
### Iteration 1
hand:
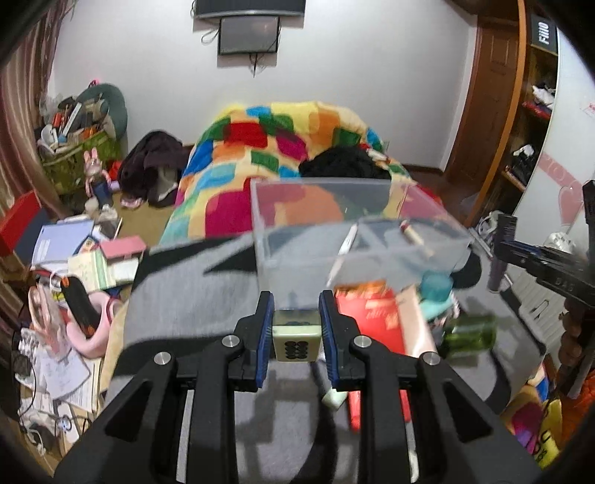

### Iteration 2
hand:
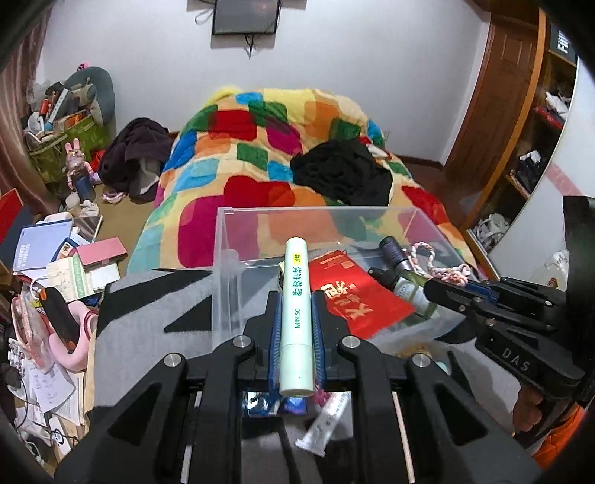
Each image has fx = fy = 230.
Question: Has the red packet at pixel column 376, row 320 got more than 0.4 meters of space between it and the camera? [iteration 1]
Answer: no


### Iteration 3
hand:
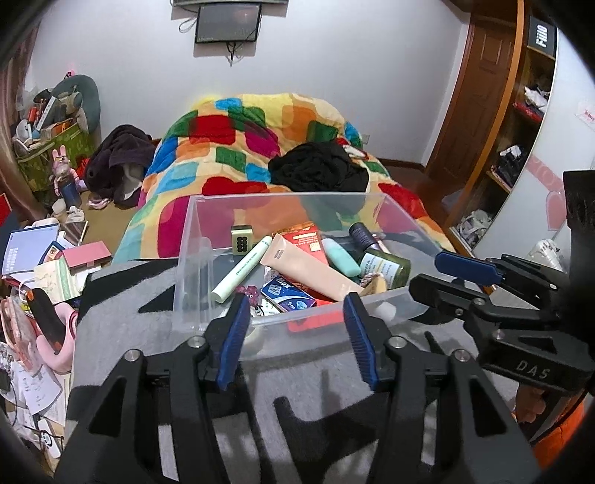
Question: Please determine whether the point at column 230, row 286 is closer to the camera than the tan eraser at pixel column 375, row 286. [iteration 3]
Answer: no

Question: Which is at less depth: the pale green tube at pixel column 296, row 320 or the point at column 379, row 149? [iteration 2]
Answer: The pale green tube at pixel column 296, row 320, by the look of it.

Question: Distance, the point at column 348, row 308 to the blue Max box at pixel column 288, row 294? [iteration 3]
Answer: Somewhere around 0.112 meters.

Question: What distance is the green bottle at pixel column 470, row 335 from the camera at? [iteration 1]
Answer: Around 0.152 meters.

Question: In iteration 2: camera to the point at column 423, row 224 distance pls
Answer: Somewhere near 0.273 meters.

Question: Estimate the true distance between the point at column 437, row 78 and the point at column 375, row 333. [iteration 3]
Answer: Approximately 2.539 meters.

